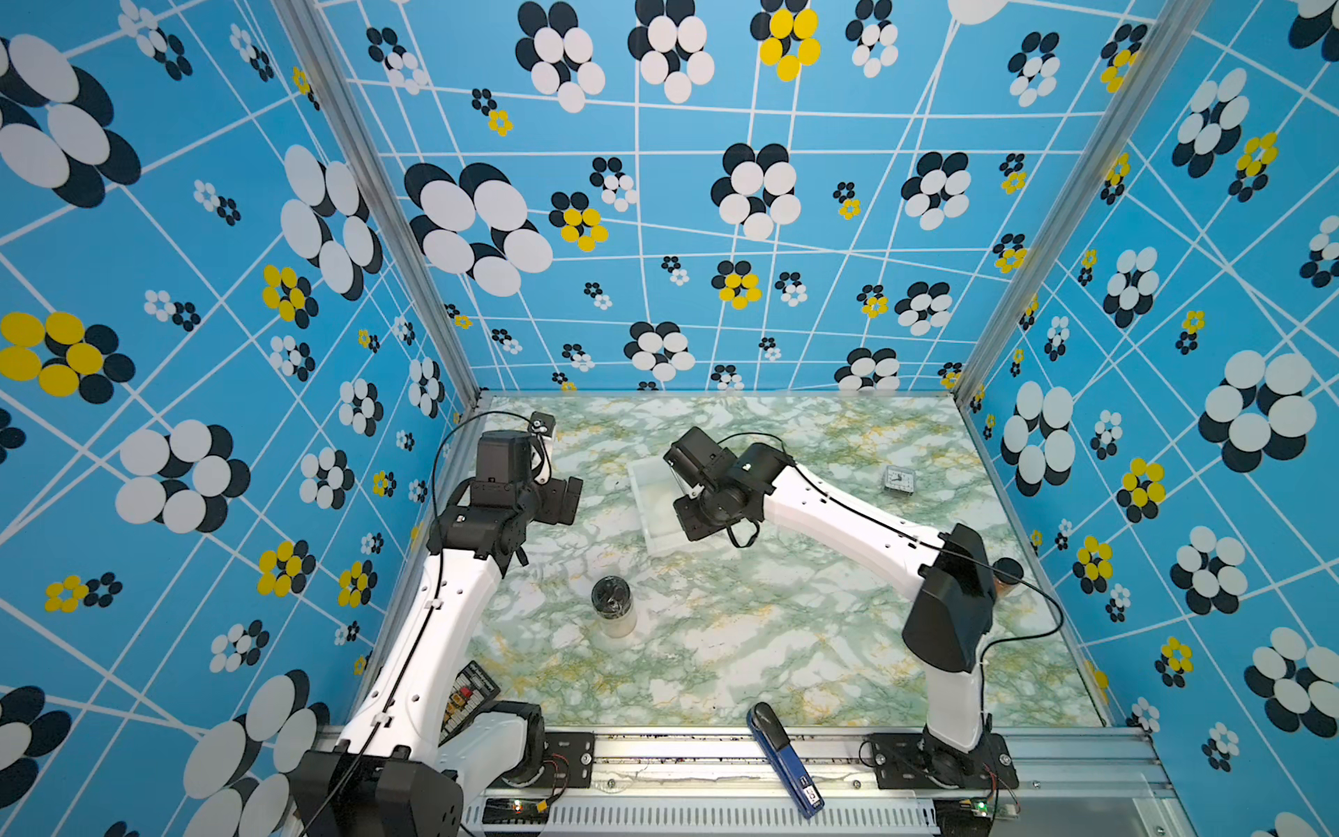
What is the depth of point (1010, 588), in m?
0.841
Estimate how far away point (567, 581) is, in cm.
93.5
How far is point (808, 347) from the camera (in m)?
1.175
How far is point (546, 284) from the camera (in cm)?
104.4
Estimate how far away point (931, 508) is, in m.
1.021
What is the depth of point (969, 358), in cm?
117.7
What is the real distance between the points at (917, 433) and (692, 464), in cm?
71.0
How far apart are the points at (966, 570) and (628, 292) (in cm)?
80.8
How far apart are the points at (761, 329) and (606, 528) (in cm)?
54.4
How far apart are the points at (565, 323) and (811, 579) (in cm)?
73.4
